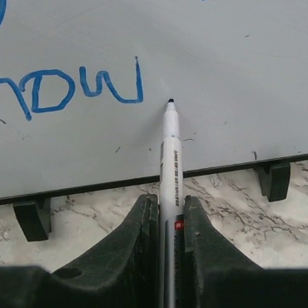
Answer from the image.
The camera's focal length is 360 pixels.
Prompt: Which one is more in the foreground, the spot at 98,254 or the white marker at 170,147?
Response: The spot at 98,254.

Prompt: Estimate the distance from the camera to the spot at 240,217. Round it.
Response: Approx. 10 in.

Prompt: How far would I have to move to get from the white marker at 170,147 to the spot at 57,126 in a straight line? Round it.
Response: Approx. 3 in.

